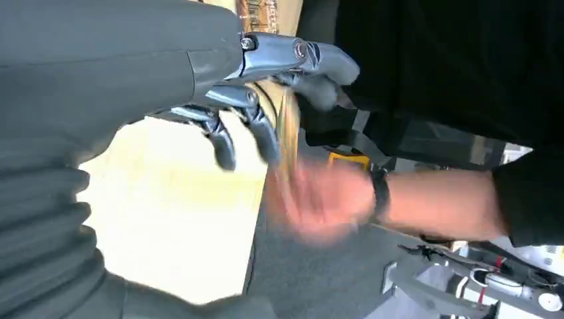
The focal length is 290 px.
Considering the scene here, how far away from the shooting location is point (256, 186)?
49.2cm

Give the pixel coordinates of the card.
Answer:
(287, 133)

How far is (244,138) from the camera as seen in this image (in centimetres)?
46.3
